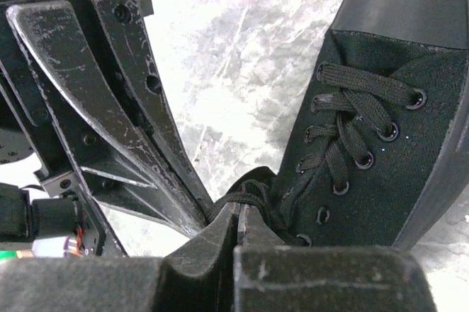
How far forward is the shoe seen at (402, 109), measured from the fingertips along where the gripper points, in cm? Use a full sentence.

Ignoring sideways offset, the shoe seen at (402, 109) is ahead of the fingertips along the approach axis by 2 centimetres.

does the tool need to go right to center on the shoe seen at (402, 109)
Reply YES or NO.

YES.

